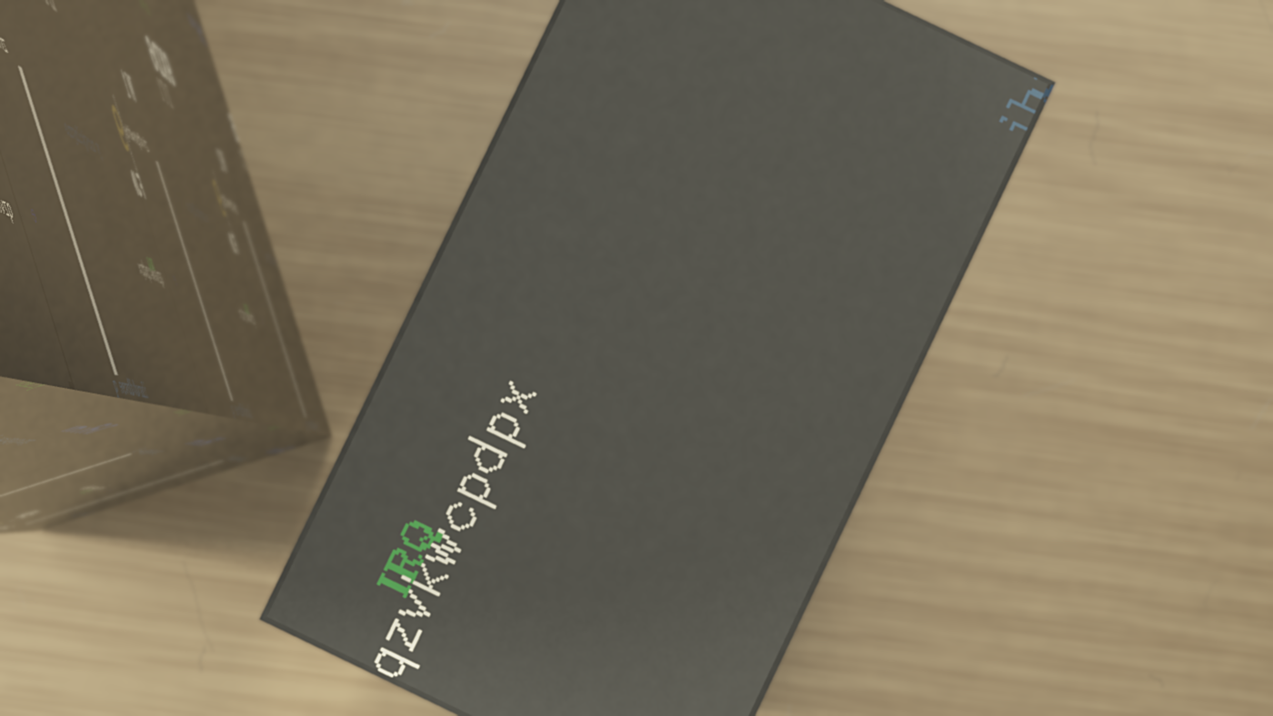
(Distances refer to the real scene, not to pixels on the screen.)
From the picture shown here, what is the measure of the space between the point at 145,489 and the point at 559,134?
18.1 centimetres

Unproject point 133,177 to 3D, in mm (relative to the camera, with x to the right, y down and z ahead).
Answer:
(-66, -24, 339)

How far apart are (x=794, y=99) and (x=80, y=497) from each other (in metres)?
0.172

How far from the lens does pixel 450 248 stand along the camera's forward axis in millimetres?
297

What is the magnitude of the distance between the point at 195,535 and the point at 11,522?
56mm

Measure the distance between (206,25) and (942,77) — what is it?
0.219m

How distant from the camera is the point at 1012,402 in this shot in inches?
18.86

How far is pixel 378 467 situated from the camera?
0.971 ft

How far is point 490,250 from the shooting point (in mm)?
297

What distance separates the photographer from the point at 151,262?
0.331 metres

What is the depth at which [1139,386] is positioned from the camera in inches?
18.87

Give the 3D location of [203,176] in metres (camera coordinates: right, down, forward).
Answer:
(-0.069, -0.029, 0.411)

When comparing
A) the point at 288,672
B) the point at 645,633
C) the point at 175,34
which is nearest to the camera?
the point at 645,633

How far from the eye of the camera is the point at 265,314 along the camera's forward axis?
434 mm

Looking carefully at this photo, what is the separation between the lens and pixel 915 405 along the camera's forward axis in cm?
47.9

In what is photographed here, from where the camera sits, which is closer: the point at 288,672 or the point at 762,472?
the point at 762,472

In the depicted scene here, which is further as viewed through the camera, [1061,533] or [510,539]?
[1061,533]

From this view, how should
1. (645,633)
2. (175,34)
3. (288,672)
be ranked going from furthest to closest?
(288,672) > (175,34) > (645,633)

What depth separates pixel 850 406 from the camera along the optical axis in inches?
11.66

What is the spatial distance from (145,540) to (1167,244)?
0.196 metres

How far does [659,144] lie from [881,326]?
1.30 inches

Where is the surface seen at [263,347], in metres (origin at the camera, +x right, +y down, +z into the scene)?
(-0.060, -0.002, 0.418)

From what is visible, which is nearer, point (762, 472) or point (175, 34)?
point (762, 472)
